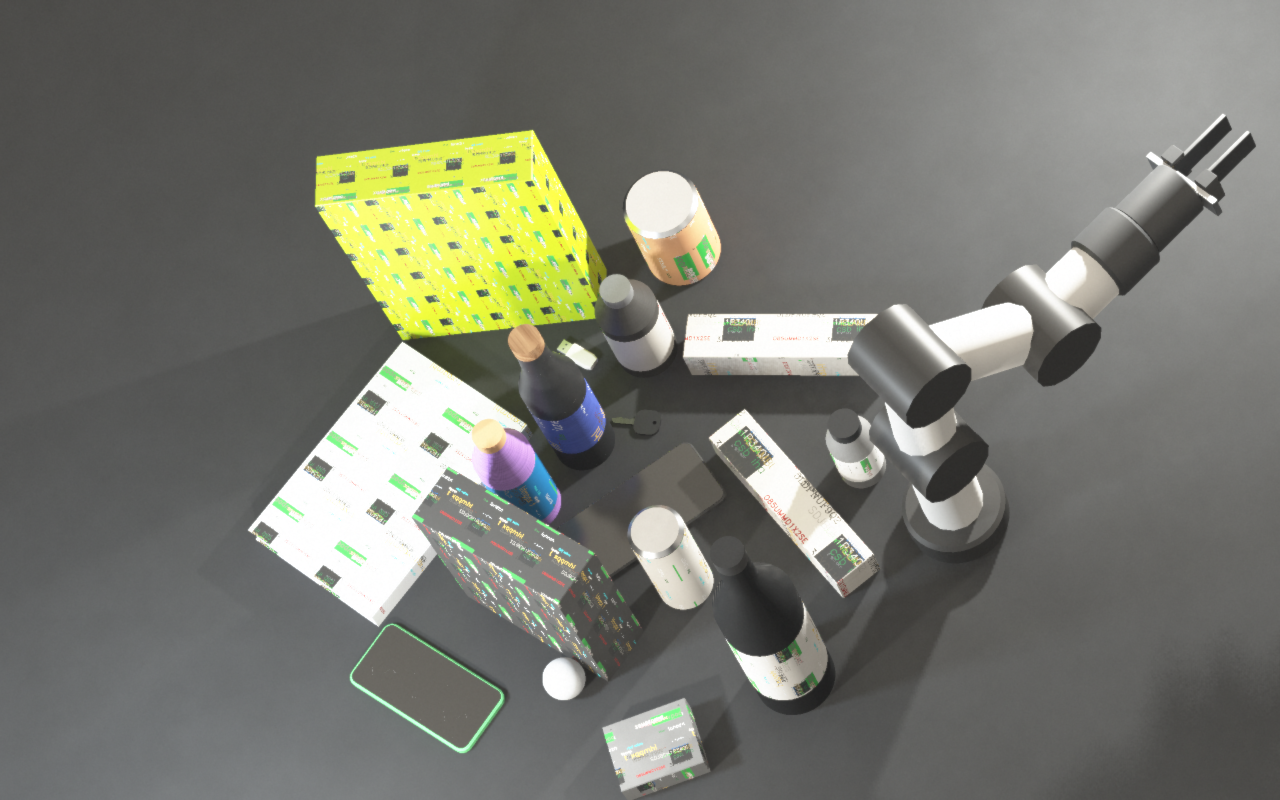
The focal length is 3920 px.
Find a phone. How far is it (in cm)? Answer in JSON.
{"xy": [427, 688], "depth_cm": 368.8}
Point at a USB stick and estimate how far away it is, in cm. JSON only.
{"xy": [578, 355], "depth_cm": 380.1}
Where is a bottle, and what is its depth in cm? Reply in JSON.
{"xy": [854, 449], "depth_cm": 361.3}
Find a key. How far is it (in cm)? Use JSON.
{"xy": [643, 422], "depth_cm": 375.9}
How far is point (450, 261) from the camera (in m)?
3.711
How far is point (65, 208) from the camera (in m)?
4.020
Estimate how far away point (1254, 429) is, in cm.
361.4
